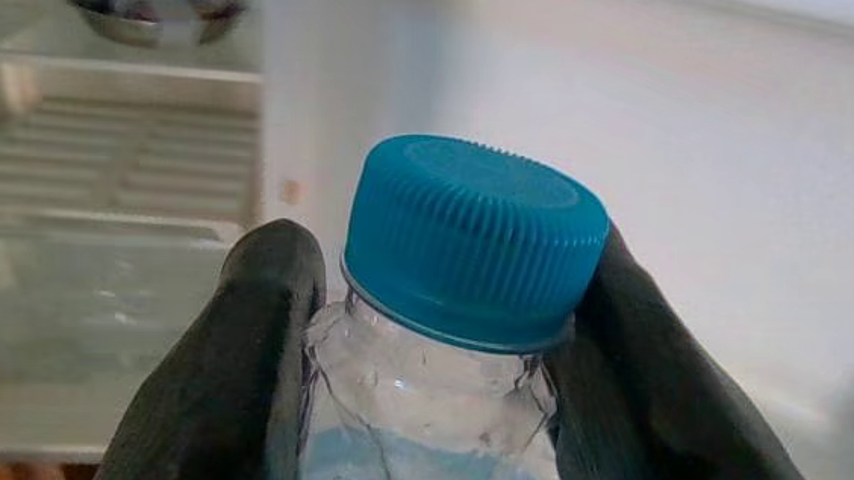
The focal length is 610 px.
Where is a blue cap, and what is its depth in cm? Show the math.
Location: (474, 247)
Endpoints: (352, 211), (589, 280)
Span in the image = √((589 - 352)² + (280 - 211)²) = 247 px
Real span ≈ 2.8 cm
Distance from the camera = focal length × real span / span in the image = 610 × 2.8 / 247 = 6.9 cm
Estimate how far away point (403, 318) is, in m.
0.07
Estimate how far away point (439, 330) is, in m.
0.07
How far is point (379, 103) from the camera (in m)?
0.33
